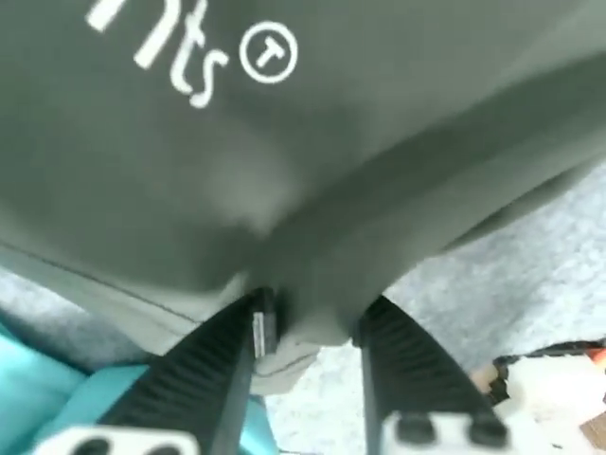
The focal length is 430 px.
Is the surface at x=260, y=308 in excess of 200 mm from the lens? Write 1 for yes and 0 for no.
0
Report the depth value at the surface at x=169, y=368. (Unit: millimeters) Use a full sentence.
The depth of the surface at x=169, y=368 is 94 mm.
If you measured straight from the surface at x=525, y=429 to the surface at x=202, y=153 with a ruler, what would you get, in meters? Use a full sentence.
The surface at x=202, y=153 lies at a distance from the surface at x=525, y=429 of about 0.215 m.
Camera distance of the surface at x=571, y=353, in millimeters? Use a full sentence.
The camera is separated from the surface at x=571, y=353 by 234 mm.
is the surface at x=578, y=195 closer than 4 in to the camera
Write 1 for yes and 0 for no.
0
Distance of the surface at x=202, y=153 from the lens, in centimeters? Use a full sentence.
Relative to the camera, the surface at x=202, y=153 sits at a depth of 11.0 cm.
